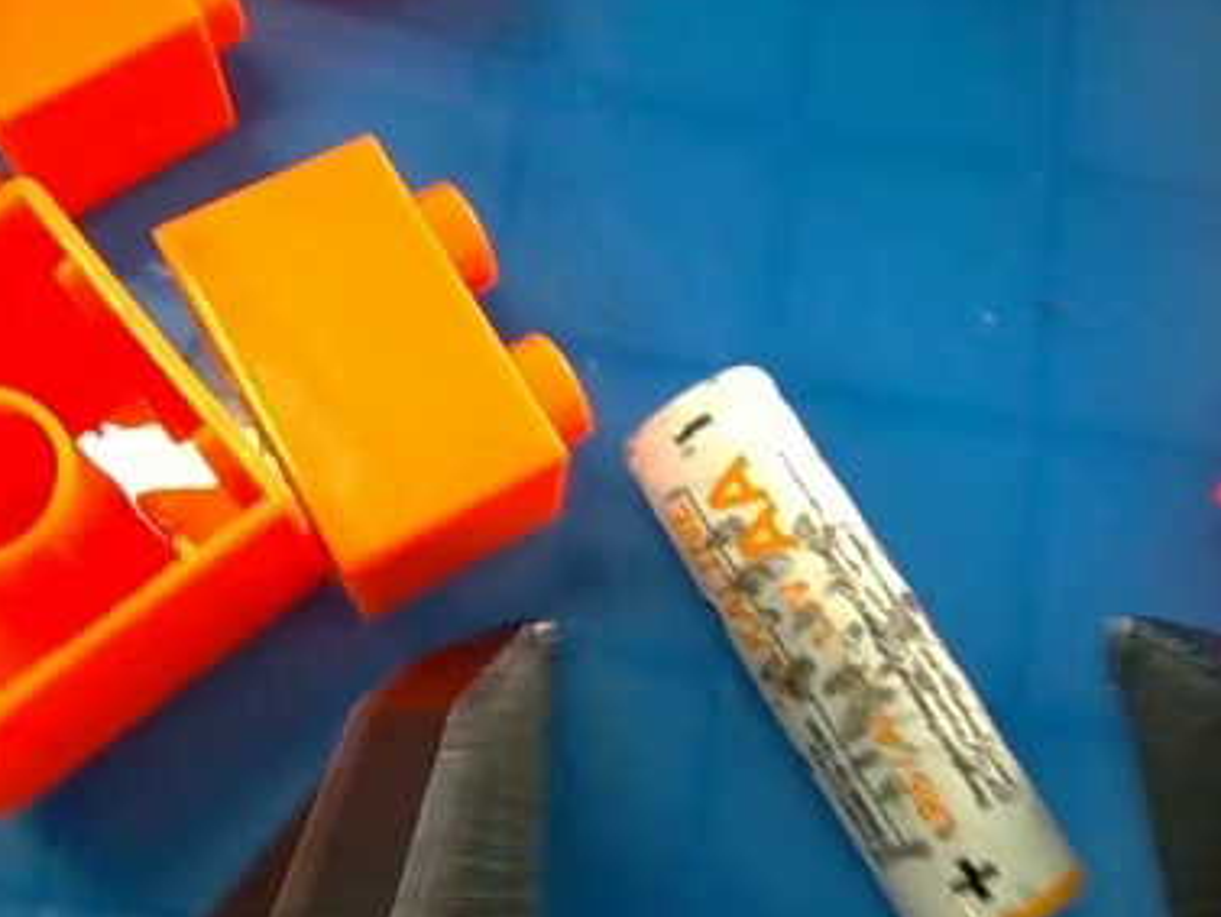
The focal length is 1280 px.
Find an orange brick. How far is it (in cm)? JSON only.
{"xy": [419, 439], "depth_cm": 9.4}
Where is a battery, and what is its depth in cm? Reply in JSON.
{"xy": [895, 733], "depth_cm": 9.9}
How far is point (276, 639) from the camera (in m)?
0.106
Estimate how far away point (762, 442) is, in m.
0.102
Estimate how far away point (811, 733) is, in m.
0.102
